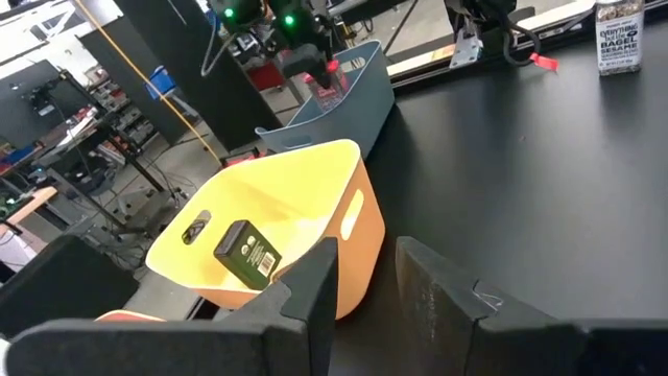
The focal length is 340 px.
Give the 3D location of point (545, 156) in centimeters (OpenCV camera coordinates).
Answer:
(24.4, -4.1, 39.3)

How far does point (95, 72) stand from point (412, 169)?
5.772 meters

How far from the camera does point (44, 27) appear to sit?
14.158 ft

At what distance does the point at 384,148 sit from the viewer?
572 mm

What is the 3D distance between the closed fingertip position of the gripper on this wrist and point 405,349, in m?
0.237

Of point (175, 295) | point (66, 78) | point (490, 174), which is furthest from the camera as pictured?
point (66, 78)

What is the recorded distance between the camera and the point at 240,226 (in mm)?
436

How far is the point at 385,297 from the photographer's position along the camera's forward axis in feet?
1.166

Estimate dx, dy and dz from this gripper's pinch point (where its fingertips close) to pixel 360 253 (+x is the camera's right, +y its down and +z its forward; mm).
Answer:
(14, 45, 240)

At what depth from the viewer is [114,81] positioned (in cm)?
451.0

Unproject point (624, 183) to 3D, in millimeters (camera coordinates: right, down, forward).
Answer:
(277, -8, 321)

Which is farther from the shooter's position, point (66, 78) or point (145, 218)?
point (145, 218)

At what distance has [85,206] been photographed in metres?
3.203

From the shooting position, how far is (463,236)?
1.198 feet

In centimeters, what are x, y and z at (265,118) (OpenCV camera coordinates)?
(-63.7, -64.9, 302.2)

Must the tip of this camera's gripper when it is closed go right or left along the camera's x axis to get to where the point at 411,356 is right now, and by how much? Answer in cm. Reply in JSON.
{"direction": "right", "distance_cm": 5.6}

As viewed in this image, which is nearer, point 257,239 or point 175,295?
point 257,239

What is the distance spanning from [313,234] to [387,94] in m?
0.316

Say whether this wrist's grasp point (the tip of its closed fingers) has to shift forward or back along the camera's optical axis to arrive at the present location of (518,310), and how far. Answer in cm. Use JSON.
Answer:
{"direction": "back", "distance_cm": 4.9}

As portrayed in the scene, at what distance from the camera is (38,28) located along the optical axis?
13.981ft

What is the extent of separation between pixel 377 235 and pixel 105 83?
5.527 m

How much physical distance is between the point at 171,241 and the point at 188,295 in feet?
6.114

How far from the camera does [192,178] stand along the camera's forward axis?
11.987ft

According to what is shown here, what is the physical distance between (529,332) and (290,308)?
0.038 m

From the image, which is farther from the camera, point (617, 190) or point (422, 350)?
point (617, 190)

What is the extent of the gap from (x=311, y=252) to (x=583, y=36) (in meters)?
0.650

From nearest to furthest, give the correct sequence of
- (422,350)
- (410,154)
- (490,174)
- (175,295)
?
1. (422,350)
2. (490,174)
3. (410,154)
4. (175,295)
